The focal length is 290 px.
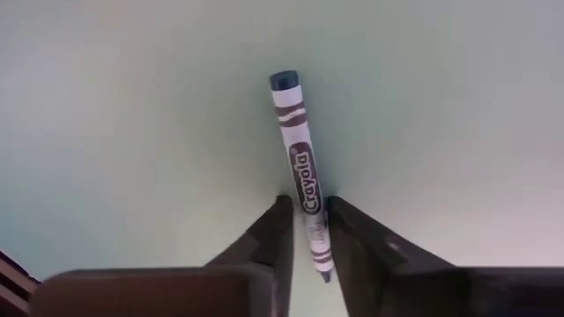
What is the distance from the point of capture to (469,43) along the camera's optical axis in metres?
0.078

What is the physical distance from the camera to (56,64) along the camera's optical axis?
0.085 metres

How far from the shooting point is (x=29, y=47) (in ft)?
0.274

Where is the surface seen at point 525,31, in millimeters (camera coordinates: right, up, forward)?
(65, 35, 77)

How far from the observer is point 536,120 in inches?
3.43

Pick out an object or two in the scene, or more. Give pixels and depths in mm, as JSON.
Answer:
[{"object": "blue crayon", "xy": [300, 158], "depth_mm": 89}]

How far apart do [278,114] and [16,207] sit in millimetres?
114

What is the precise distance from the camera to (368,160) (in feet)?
0.316

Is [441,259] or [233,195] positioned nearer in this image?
[441,259]

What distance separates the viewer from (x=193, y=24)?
78mm

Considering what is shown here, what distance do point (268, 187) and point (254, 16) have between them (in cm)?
5.6

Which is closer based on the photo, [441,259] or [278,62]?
[441,259]

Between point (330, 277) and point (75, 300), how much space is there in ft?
0.316

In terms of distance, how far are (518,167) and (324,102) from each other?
7.0cm

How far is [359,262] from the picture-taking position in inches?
2.81

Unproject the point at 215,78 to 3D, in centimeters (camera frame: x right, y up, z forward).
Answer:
(-2.1, 2.5, 8.6)

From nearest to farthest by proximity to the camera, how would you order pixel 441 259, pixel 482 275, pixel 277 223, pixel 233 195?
pixel 482 275 < pixel 441 259 < pixel 277 223 < pixel 233 195

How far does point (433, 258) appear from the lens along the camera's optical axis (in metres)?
0.062
